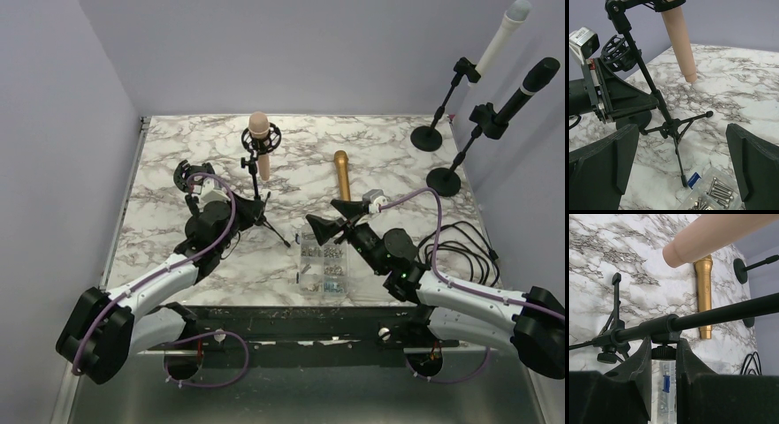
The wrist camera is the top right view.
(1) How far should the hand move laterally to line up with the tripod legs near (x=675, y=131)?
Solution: left by 0.023m
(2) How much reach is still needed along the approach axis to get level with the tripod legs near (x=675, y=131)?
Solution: 0.118m
